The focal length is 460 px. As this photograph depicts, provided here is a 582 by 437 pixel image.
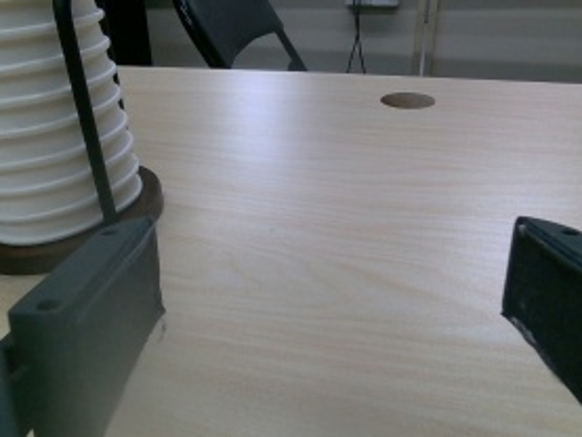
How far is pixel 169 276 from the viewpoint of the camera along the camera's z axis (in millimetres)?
215

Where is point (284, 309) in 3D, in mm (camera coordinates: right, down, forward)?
(-3, 38, 191)

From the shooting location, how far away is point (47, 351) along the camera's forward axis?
64 millimetres

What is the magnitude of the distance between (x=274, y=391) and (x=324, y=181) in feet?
0.515

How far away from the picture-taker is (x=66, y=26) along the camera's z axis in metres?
0.182

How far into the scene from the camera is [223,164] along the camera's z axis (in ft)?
1.042

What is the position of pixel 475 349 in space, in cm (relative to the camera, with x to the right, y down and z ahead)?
(6.8, 4.8, 16.9)

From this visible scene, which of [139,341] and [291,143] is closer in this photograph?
[139,341]

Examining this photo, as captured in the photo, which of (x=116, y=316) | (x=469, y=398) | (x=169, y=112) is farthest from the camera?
(x=169, y=112)

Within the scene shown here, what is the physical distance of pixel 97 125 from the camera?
215 millimetres

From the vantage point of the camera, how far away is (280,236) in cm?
23.8

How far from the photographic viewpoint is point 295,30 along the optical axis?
5.179 ft

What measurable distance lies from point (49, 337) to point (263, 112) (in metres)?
0.360

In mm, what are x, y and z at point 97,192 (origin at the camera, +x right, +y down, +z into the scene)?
(-94, -13, 221)

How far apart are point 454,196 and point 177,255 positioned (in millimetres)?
159

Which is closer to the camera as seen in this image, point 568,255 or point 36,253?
point 568,255

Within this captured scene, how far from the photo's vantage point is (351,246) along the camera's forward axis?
0.227 meters

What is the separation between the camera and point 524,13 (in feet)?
4.488

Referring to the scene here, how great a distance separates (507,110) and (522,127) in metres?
0.038

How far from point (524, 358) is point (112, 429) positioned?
5.65 inches

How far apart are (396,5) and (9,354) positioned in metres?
1.588

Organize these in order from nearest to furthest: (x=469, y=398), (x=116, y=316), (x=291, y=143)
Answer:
(x=116, y=316)
(x=469, y=398)
(x=291, y=143)

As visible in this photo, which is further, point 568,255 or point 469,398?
point 469,398
